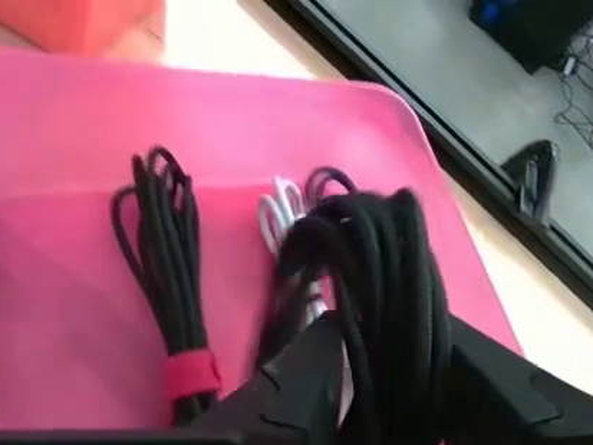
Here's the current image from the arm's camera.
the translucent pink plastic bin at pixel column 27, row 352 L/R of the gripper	left
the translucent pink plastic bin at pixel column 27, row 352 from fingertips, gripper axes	12.7 centimetres to the left; 3.6 centimetres down; 4.8 centimetres forward
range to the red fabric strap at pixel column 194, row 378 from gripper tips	8.2 centimetres
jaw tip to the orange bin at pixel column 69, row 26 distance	19.9 centimetres
